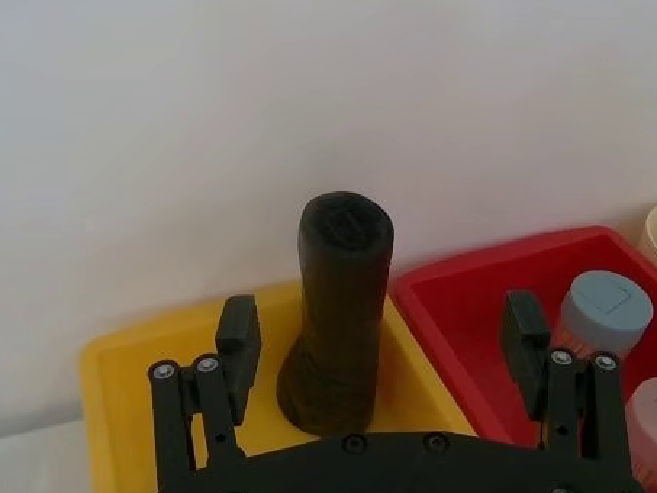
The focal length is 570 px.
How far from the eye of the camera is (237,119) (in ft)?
0.97

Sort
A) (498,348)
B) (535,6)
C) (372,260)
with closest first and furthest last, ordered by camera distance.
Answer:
(372,260)
(535,6)
(498,348)

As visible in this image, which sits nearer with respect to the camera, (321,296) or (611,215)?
(321,296)

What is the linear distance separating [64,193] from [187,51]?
0.10 meters

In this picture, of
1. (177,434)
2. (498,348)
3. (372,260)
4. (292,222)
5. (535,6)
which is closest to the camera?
(177,434)

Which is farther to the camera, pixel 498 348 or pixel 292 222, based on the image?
pixel 498 348

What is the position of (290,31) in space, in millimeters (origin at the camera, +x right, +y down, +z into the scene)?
(-18, -102, 273)

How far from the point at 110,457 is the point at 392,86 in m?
0.24

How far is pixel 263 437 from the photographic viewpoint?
0.37m

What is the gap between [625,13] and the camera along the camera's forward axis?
31.8cm

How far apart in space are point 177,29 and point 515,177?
232 mm

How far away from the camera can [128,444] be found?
1.092 feet

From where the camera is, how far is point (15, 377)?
0.36 meters

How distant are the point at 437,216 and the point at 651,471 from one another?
19.4 centimetres

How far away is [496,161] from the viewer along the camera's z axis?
364mm

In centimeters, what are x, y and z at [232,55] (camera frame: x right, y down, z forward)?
(-4.5, -9.0, 27.4)

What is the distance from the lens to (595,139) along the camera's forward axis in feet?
1.24

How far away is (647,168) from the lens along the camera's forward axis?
41.6 centimetres

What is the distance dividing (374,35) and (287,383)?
0.692ft

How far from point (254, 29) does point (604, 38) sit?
0.20 m

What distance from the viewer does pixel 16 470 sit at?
1.164ft

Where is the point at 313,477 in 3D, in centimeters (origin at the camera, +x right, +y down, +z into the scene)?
(-0.3, 4.8, 11.8)

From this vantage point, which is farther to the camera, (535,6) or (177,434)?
(535,6)
